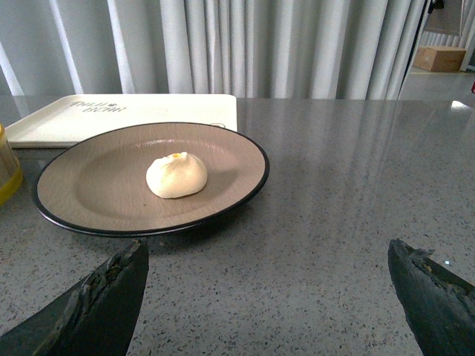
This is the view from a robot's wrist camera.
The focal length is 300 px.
end effector to the plate at pixel (93,192) axial:
17.1 cm
